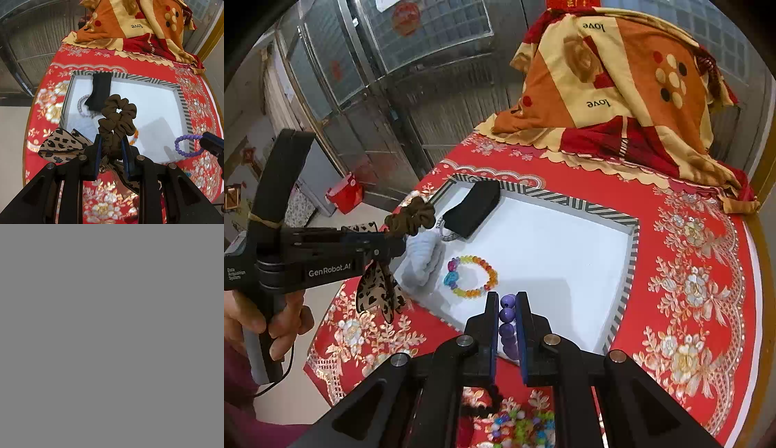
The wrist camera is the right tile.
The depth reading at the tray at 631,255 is 9.2 inches.
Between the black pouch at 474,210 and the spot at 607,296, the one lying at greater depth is the black pouch at 474,210.
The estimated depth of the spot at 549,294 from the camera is 10.0 inches.
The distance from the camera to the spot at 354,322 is 11.1 inches.
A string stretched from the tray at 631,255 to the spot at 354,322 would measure 17.1 inches.
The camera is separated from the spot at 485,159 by 18.0 inches.
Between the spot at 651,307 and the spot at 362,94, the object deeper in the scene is the spot at 362,94.
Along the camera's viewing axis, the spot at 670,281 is 8.8 inches out.
